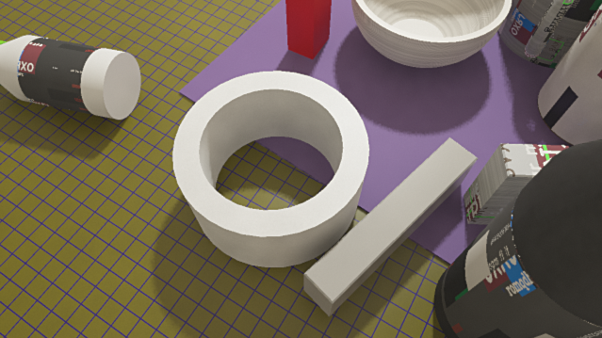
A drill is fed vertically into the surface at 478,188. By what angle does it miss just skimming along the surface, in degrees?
0°.
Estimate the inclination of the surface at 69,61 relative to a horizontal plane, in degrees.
12°.
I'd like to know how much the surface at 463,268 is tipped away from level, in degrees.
90°.
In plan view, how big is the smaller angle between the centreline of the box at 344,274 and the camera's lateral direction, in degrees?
43°.
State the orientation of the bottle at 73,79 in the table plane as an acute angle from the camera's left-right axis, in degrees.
13°.
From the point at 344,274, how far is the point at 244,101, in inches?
4.4in.
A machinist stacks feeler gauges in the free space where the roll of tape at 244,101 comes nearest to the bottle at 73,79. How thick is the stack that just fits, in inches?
2.5in.
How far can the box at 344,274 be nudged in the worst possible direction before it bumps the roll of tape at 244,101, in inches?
0.3in.
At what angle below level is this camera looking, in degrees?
60°.
